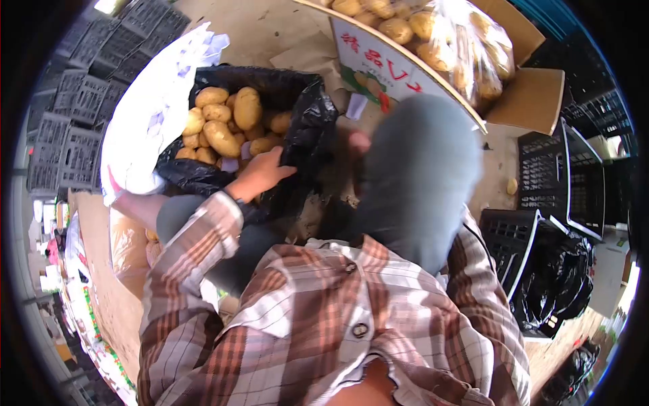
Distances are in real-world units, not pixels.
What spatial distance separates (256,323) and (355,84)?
2.399 feet

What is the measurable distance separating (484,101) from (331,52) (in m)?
0.67

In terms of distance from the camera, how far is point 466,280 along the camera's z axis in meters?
0.27

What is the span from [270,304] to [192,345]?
9.9cm

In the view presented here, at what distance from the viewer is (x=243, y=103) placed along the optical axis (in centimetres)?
50.2

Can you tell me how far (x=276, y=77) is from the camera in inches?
16.05

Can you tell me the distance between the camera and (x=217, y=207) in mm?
277

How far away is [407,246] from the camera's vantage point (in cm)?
25.5

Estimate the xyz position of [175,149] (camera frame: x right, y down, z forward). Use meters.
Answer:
(-0.499, -0.215, 0.525)

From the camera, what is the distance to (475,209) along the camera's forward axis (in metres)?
0.60

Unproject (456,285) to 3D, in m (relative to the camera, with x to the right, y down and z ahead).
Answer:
(0.210, 0.114, 0.280)

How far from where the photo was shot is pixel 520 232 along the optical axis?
373 mm

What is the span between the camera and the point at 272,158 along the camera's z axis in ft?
1.19

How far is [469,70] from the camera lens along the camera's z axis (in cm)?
24.9

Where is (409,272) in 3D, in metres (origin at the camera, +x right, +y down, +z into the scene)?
(0.098, 0.068, 0.230)
